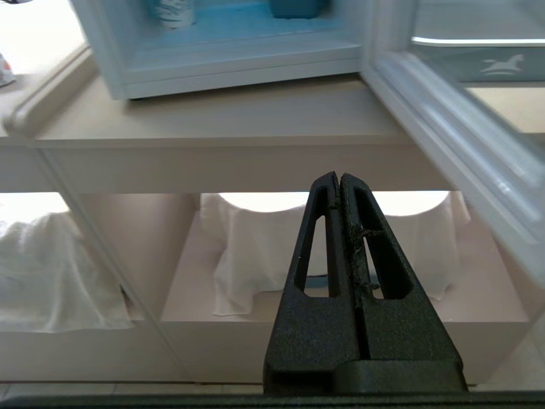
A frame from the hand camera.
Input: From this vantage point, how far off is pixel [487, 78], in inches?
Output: 20.0
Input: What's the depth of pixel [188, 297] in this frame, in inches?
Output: 35.0
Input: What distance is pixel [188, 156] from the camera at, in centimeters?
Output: 49.4
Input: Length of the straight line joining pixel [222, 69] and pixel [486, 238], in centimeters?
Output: 77.3
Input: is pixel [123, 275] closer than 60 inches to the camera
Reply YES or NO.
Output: YES
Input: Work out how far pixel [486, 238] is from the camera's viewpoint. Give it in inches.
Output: 35.5
